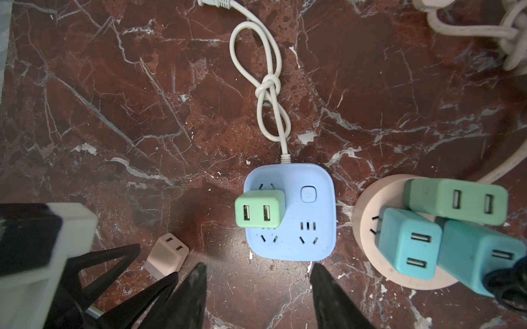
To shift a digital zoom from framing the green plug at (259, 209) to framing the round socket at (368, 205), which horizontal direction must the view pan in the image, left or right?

right

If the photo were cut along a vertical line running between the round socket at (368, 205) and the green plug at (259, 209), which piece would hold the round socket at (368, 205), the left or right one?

right

